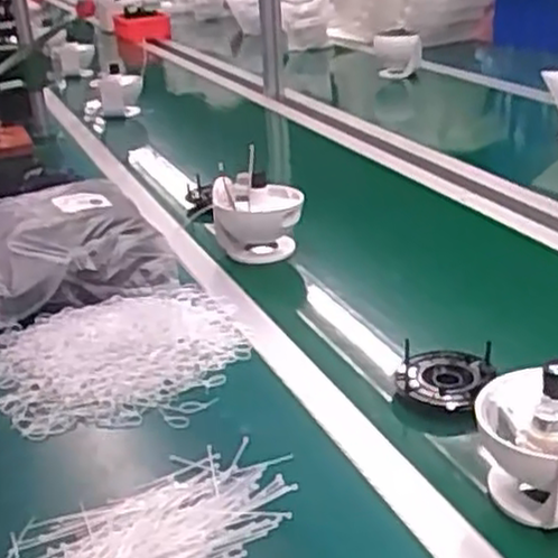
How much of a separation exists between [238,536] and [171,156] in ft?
4.499

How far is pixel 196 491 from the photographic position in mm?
664

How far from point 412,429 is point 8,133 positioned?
3.423ft

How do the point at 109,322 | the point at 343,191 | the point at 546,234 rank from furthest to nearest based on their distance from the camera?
the point at 343,191 > the point at 546,234 > the point at 109,322

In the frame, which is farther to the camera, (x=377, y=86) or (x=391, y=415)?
(x=377, y=86)

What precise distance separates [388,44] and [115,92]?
0.673 metres

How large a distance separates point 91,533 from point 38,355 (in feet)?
0.934

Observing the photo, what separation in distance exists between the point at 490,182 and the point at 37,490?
0.871 metres

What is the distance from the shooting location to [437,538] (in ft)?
2.252

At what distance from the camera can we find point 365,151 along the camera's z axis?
1.565 meters

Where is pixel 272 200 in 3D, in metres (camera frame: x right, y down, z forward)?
(-0.008, -0.103, 1.093)

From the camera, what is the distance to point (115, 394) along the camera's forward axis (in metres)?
0.795

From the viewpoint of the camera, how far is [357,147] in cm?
158.8

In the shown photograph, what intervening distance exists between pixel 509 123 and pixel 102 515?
221.5cm

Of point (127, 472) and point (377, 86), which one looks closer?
point (127, 472)

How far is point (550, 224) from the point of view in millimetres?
1167

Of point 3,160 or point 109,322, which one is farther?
point 3,160

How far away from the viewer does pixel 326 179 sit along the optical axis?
1627 millimetres

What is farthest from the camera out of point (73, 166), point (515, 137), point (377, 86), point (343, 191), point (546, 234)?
point (515, 137)

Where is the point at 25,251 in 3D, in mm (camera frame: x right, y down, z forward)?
(-297, -32, 971)

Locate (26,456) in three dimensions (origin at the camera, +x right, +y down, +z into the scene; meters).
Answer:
(-0.225, 0.158, 0.734)

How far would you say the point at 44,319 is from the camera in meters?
0.918

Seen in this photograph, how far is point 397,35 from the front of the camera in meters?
2.034
